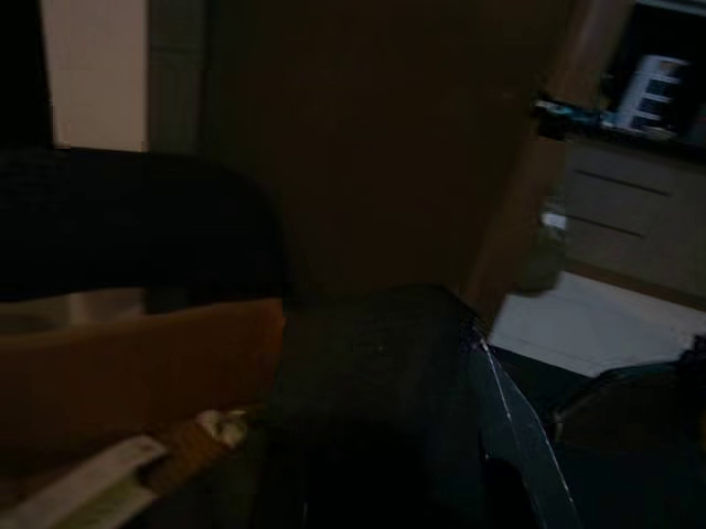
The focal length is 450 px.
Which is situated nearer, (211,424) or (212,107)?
(211,424)

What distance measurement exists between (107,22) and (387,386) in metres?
0.65

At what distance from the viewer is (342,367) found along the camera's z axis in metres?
0.07

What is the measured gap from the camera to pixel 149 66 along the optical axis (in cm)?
57.3

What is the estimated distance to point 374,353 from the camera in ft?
0.24

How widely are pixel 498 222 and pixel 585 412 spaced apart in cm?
55.8

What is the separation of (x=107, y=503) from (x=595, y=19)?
2.550ft

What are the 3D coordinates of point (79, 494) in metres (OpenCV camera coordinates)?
(-0.299, 0.251, 0.480)

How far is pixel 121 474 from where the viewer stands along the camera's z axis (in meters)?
0.51

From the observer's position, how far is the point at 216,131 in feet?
2.42

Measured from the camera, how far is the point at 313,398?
70 mm

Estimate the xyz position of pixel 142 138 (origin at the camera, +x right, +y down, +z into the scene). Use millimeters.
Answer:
(-290, -168, 605)

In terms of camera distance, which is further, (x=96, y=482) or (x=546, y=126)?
(x=546, y=126)

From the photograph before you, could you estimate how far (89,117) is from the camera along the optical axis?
60.3cm

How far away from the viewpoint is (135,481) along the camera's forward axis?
501 millimetres

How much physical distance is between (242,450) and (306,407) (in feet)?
1.50

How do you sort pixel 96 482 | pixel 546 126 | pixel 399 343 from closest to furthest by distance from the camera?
1. pixel 399 343
2. pixel 96 482
3. pixel 546 126

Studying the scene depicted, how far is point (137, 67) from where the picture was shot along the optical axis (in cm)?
56.5

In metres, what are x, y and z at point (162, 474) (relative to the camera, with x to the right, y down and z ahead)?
(-0.224, 0.245, 0.513)

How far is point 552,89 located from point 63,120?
66.6 centimetres

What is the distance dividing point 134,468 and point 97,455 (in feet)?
0.17

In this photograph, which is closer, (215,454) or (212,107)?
(215,454)

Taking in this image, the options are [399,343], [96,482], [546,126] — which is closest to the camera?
[399,343]
